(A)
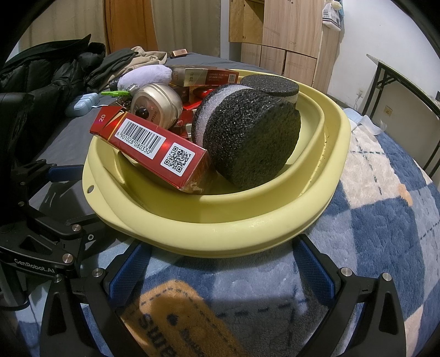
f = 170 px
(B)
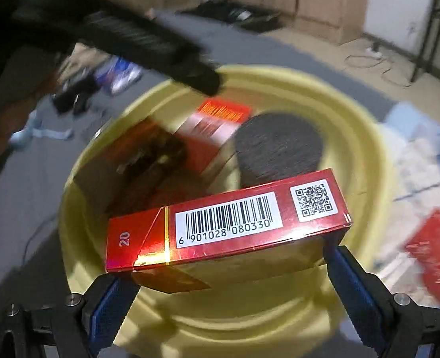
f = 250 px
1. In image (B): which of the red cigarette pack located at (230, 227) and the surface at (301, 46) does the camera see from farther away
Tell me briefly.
The surface at (301, 46) sits farther back.
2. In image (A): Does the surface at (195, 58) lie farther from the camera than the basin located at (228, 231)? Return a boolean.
True
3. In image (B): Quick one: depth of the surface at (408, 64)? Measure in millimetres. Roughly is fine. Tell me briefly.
1167 mm.
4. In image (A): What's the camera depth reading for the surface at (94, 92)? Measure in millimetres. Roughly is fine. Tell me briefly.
306 mm.
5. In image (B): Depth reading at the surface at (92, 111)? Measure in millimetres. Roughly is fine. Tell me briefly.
About 307 mm.
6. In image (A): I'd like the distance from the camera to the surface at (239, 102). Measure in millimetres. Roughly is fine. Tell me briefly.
It's about 87 mm away.
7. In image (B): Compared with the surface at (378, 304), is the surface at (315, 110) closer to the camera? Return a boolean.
False
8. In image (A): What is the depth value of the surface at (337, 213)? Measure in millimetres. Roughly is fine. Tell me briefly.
About 115 mm.
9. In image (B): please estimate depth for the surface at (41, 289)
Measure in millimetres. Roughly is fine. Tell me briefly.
Somewhere near 170 mm.
